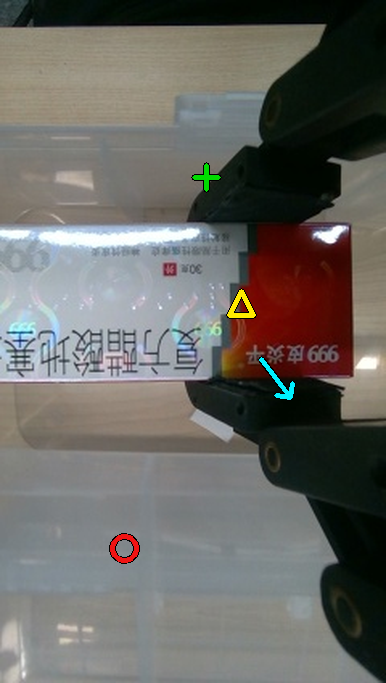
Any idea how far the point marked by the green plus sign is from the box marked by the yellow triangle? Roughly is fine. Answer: That's roughly 165 mm.
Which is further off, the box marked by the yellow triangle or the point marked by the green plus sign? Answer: the point marked by the green plus sign
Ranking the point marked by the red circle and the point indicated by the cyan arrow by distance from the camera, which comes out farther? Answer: The point marked by the red circle is the farther one.
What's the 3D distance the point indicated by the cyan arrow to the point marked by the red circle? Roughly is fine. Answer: approx 254 mm
